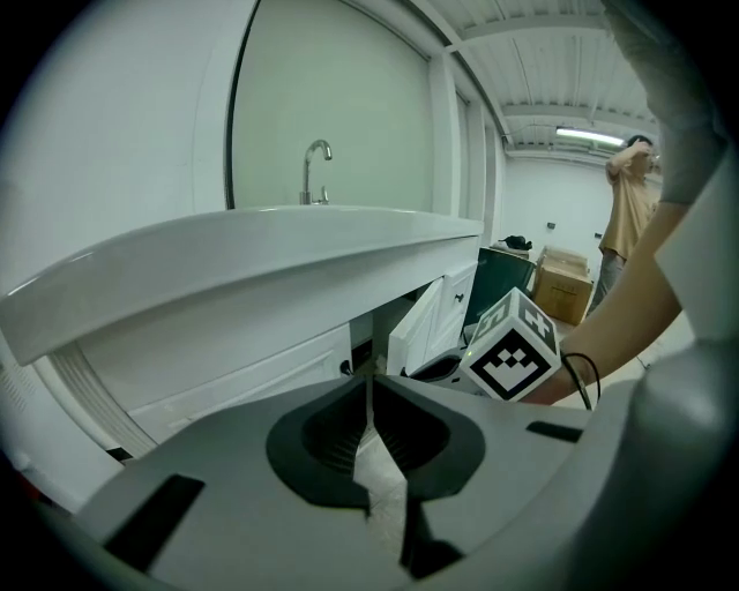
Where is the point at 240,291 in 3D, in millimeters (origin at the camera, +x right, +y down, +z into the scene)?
(-110, -3, 129)

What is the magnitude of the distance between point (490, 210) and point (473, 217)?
3.087 feet

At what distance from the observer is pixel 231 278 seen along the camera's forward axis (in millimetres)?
106

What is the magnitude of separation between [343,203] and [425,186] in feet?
3.034

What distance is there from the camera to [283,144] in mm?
568

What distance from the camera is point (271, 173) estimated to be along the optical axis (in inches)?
23.04

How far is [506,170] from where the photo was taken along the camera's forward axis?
318.9cm

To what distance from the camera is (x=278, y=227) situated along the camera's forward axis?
11.8cm

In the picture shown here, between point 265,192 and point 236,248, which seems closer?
point 236,248

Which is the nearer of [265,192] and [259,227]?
[259,227]

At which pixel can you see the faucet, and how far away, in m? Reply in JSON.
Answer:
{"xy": [306, 177], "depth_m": 0.503}

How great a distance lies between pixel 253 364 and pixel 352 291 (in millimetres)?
144

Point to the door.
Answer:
[417, 330]

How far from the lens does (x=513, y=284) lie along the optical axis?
2.666ft

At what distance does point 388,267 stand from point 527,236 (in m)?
5.249

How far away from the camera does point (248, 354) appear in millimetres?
150

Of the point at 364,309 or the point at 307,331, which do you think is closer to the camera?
the point at 307,331

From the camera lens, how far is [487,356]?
0.439ft

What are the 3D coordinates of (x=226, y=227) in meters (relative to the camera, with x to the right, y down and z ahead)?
(-0.095, -0.044, 0.093)
